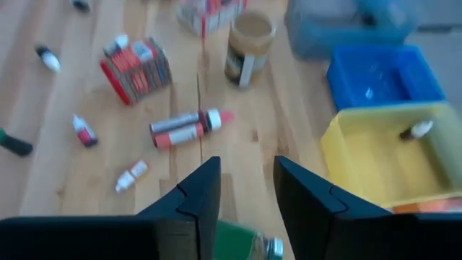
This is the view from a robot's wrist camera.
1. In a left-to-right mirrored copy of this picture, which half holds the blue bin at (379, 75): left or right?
left
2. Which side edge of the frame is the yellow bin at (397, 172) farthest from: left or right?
left
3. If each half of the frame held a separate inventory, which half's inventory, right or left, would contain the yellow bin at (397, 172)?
right
